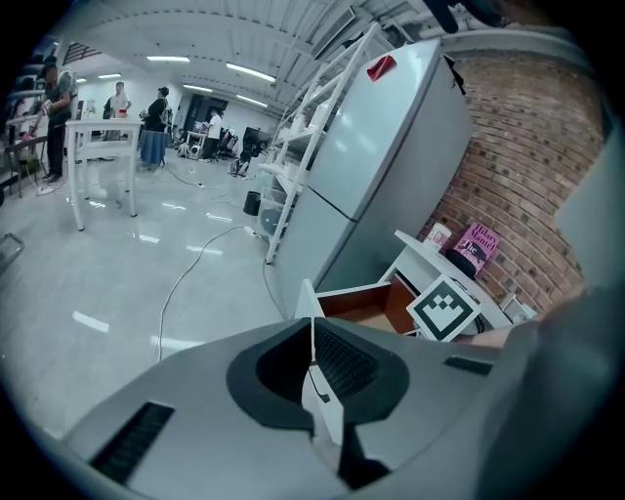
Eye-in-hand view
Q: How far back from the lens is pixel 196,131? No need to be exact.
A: Roughly 273cm.
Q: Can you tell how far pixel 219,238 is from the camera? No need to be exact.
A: Roughly 116cm.
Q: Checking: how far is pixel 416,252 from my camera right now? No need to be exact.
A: Roughly 33cm.
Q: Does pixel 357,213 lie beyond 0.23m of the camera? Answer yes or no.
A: Yes.
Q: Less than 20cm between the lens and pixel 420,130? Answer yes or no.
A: No.
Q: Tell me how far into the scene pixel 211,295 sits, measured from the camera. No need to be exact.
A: Roughly 74cm.
